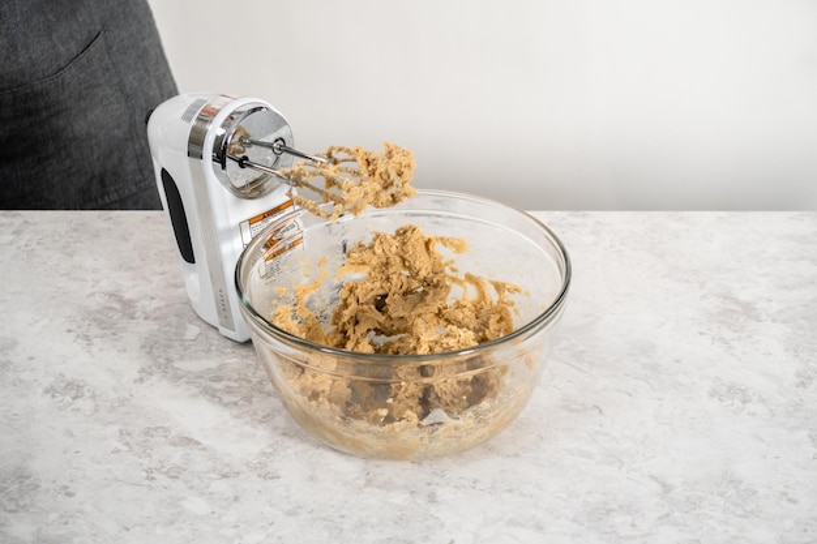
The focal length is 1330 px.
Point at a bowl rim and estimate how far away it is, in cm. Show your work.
Pixel: (416, 356)
Opposite edges: (244, 315), (570, 281)
Apparent span = sqrt((570 - 244)**2 + (315 - 281)**2) = 328 px
Actual span ~ 24.6 cm
Depth = focal length * actual span / apparent span = 1330 * 24.6 / 328 = 99.8 cm
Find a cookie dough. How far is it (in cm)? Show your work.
Pixel: (403, 324)
Opposite edges: (278, 326), (513, 308)
Apparent span = sqrt((513 - 278)**2 + (326 - 308)**2) = 236 px
Actual span ~ 19.8 cm
Depth = focal length * actual span / apparent span = 1330 * 19.8 / 236 = 111.6 cm
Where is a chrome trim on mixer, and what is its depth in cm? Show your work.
Pixel: (204, 125)
Opposite edges: (188, 155), (221, 94)
Apparent span = sqrt((221 - 188)**2 + (155 - 94)**2) = 69 px
Actual span ~ 5.7 cm
Depth = focal length * actual span / apparent span = 1330 * 5.7 / 69 = 109.9 cm
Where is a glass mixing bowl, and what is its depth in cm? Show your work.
Pixel: (406, 381)
Opposite edges: (255, 342), (560, 316)
Apparent span = sqrt((560 - 255)**2 + (342 - 316)**2) = 306 px
Actual span ~ 23.4 cm
Depth = focal length * actual span / apparent span = 1330 * 23.4 / 306 = 101.7 cm
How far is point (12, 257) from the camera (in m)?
1.306
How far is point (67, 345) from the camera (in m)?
1.172
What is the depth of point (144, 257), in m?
1.311
